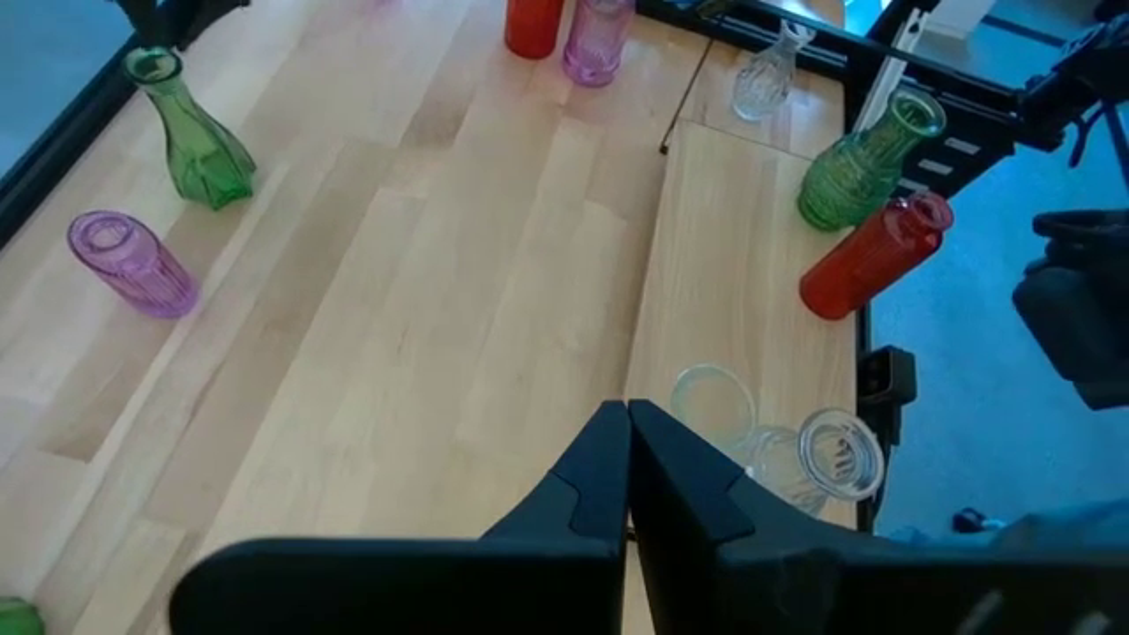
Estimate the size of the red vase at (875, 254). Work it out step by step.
Physical size ≈ 13.3 cm
Endpoints: (808, 304), (947, 201)
Size in the image = √((947 - 808)² + (304 - 201)²) = 173 px
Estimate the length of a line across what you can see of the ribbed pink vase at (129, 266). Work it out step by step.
Physical size ≈ 4.5 cm
Endpoints: (112, 286), (156, 237)
Size in the image = √((156 - 112)² + (286 - 237)²) = 66 px
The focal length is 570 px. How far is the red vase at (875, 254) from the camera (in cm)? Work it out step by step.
Distance = focal length × physical size / size in the image = 570 × 13.3 / 173 = 43.8 cm
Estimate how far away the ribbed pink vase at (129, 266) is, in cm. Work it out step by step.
Distance = focal length × physical size / size in the image = 570 × 4.5 / 66 = 38.9 cm
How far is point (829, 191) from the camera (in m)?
0.520
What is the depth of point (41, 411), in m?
0.402
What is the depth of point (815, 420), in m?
0.316
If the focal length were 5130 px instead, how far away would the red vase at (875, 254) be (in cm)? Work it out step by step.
Distance = focal length × physical size / size in the image = 5130 × 13.3 / 173 = 394.4 cm
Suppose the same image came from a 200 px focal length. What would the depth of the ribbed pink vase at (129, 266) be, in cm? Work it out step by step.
Distance = focal length × physical size / size in the image = 200 × 4.5 / 66 = 13.6 cm
